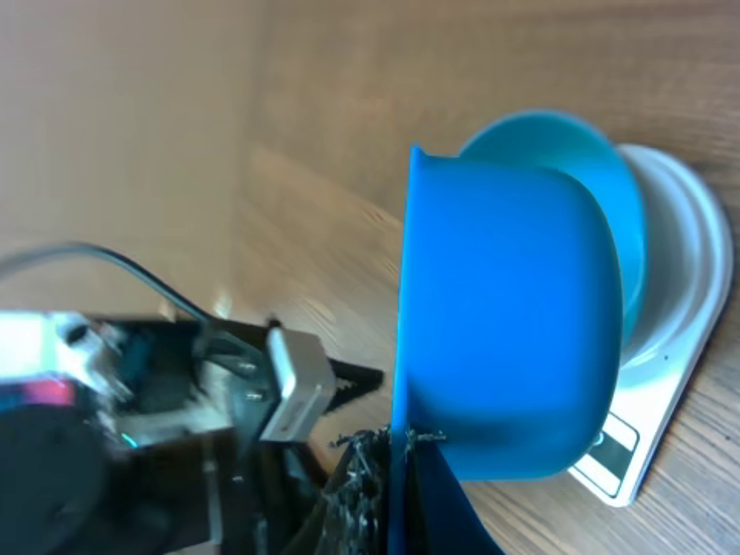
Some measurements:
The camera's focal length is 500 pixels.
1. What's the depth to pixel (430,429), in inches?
4 in.
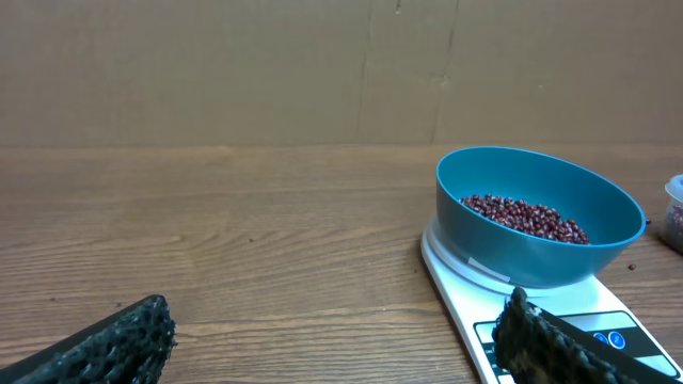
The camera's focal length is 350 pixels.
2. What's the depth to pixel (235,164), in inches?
21 in.
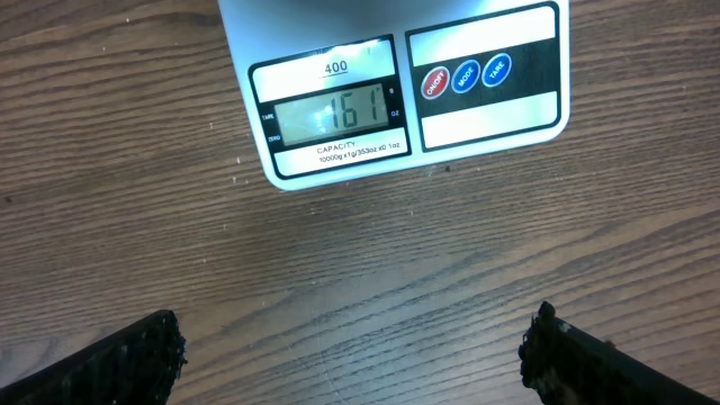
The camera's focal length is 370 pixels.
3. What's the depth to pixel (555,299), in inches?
8 in.
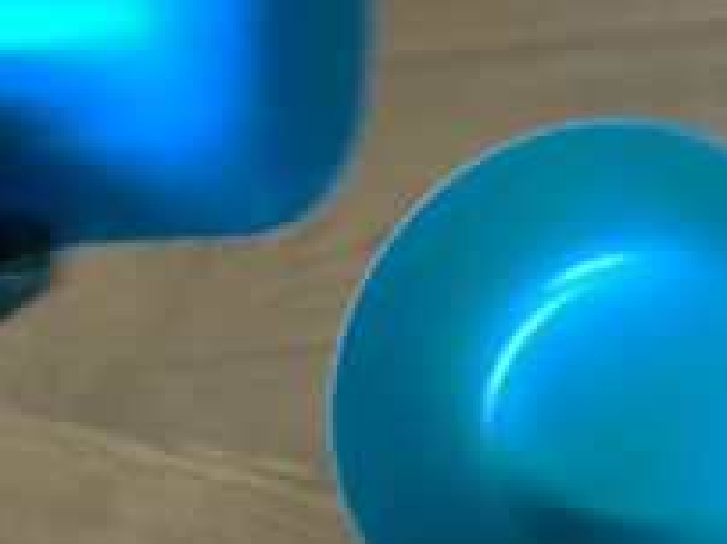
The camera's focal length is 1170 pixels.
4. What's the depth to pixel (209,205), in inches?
7 in.
